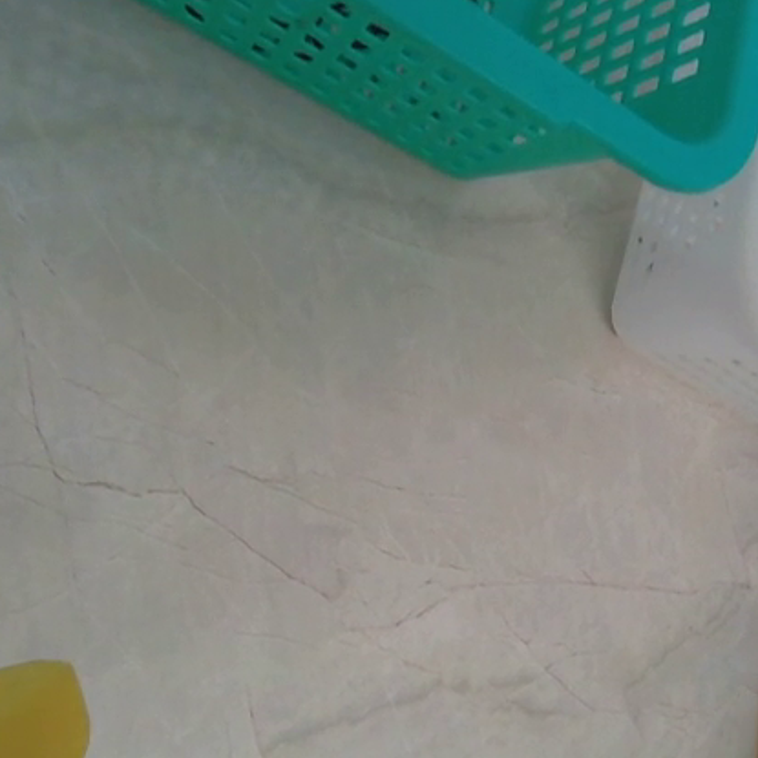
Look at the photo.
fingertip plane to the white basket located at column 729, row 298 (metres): 0.138
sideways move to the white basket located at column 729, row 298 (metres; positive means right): 0.086
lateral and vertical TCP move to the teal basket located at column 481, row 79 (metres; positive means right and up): [0.009, 0.072]
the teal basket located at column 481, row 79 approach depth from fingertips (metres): 0.111
